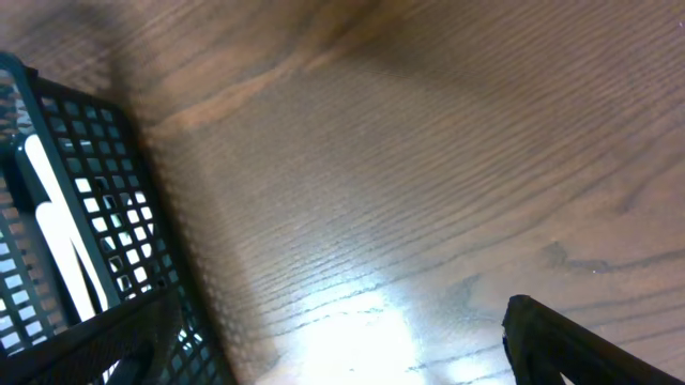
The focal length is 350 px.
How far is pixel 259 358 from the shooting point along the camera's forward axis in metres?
0.269

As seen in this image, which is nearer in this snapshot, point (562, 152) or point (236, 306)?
point (562, 152)

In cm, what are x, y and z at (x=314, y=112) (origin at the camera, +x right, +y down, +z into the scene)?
(-1.8, -5.5, 24.3)

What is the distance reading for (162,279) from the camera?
0.779 feet

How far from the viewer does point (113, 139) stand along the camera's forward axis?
0.240 meters

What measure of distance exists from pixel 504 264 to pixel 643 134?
0.391 feet

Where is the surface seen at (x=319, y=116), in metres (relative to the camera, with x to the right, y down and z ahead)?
(-0.014, -0.052, 0.243)

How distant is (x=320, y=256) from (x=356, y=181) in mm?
61

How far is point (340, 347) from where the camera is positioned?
0.852 feet

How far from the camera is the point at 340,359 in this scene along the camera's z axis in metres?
0.261

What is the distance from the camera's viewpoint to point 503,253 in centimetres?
23.7

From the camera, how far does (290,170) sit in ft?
0.819

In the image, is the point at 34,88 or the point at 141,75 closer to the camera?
the point at 34,88

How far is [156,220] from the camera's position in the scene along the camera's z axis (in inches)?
9.95

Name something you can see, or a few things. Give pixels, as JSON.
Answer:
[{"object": "black basket", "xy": [64, 214]}]

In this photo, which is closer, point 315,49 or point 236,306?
point 315,49

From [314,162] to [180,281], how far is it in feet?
0.435

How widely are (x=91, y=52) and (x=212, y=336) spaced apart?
0.234 m
